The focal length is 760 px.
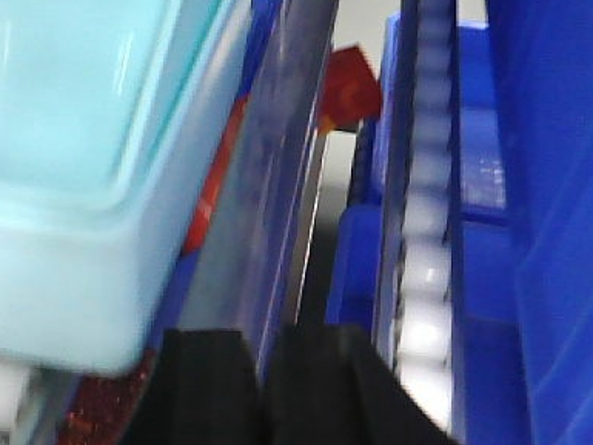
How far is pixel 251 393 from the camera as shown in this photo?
0.098 metres

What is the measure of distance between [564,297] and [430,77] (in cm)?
23.3

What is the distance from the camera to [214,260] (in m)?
0.352

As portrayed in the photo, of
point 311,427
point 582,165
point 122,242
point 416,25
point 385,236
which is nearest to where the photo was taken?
point 311,427

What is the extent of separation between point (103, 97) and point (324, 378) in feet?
0.894

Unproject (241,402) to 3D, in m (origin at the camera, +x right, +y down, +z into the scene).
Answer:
(-0.007, 0.022, 0.095)

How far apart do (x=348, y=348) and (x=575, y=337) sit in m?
0.216

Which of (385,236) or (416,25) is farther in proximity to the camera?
(416,25)

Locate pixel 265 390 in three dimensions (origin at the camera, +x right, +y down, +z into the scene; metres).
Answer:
(-0.004, 0.022, 0.100)

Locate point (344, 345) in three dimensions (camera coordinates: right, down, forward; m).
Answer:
(0.007, 0.018, 0.110)

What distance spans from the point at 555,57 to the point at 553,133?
0.146 ft

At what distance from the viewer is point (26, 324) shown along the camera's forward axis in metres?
0.289

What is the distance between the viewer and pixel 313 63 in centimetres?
46.5

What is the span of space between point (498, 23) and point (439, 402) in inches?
11.88

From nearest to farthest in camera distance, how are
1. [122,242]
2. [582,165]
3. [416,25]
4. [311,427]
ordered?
1. [311,427]
2. [122,242]
3. [582,165]
4. [416,25]

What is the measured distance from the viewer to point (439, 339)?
0.372m

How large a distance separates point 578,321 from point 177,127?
17.0cm

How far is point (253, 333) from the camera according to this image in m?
0.326

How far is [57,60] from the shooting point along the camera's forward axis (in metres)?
0.357

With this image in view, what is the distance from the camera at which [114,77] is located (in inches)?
13.73

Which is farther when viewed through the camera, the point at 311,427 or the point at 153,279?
the point at 153,279

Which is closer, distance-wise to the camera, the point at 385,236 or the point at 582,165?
the point at 582,165

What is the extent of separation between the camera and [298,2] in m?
0.512
